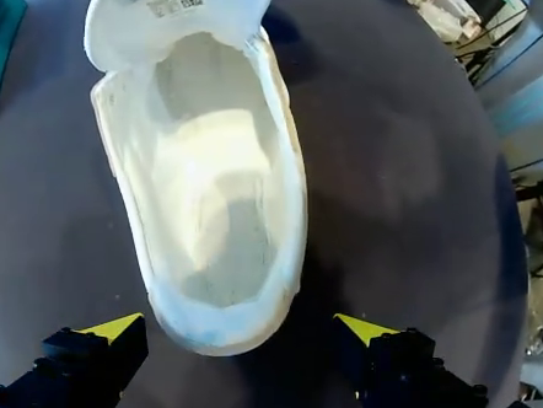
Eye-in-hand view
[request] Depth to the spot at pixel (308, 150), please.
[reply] The camera sees the spot at pixel (308, 150) at a depth of 21.2 centimetres.
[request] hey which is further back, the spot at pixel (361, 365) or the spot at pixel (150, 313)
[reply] Of the two, the spot at pixel (361, 365) and the spot at pixel (150, 313), the farther is the spot at pixel (150, 313).
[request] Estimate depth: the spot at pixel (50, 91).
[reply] In camera coordinates, the spot at pixel (50, 91) has a depth of 20.3 centimetres.
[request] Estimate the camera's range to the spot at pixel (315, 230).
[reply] The spot at pixel (315, 230) appears at a camera distance of 20.1 centimetres.
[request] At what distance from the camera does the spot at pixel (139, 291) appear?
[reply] The distance between the lens and the spot at pixel (139, 291) is 18.1 centimetres.
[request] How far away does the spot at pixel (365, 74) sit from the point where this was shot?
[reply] Relative to the camera, the spot at pixel (365, 74) sits at a depth of 23.1 centimetres.
